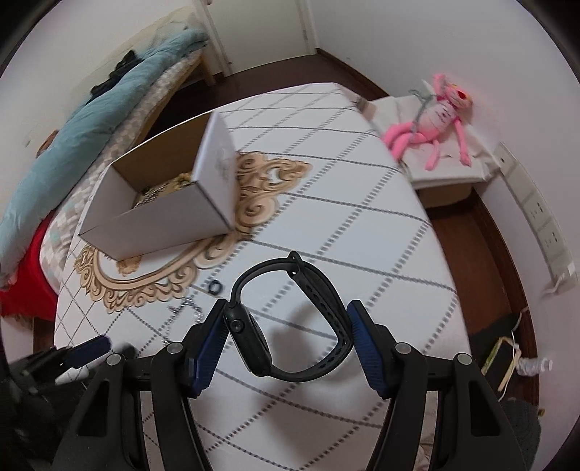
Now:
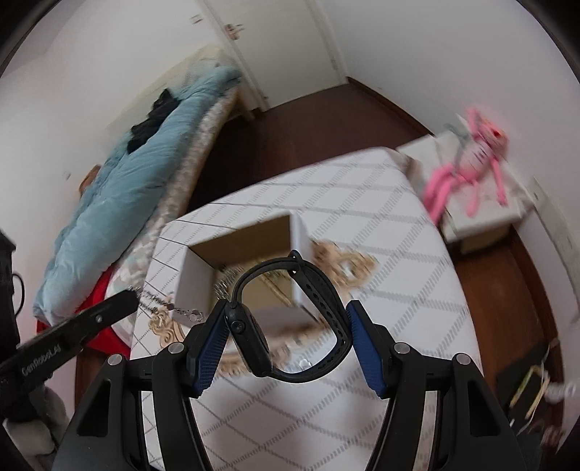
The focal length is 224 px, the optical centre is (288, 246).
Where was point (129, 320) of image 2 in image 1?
[60, 266]
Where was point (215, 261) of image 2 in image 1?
[139, 183]
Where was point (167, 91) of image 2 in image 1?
[132, 52]
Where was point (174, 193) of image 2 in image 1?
[119, 140]
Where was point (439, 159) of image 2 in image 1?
[398, 118]
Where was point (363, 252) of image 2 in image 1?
[295, 159]
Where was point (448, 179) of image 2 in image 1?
[406, 134]
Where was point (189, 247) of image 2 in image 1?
[112, 166]
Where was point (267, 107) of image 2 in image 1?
[230, 72]
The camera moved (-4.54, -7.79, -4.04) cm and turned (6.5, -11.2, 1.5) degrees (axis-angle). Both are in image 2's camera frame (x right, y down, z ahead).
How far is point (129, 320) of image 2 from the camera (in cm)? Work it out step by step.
Match in image 1: (60, 266)
Lens distortion: too large to triangulate
Depth by eye ≈ 39.8 cm
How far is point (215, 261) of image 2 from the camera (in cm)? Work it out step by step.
Match in image 1: (139, 183)
Lens distortion: too large to triangulate
Depth by eye ≈ 34.7 cm
